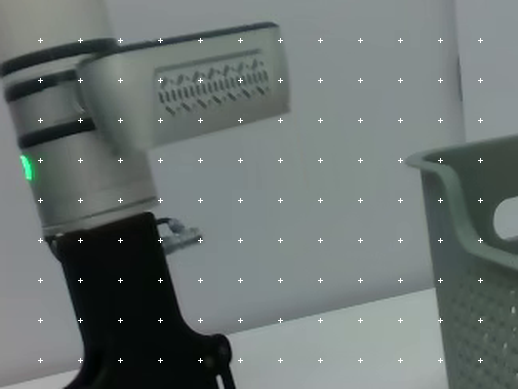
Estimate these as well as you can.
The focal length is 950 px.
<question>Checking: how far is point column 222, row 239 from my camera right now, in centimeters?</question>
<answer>93.1 cm</answer>
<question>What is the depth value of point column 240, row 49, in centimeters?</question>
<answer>47.7 cm</answer>
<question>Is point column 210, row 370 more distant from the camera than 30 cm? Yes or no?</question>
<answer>Yes</answer>
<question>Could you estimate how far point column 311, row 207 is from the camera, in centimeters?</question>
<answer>94.5 cm</answer>
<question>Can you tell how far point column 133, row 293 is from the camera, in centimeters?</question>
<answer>47.8 cm</answer>
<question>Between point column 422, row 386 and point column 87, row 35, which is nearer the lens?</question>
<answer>Point column 87, row 35</answer>
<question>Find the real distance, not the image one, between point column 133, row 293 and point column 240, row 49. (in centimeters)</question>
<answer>13.2 cm</answer>
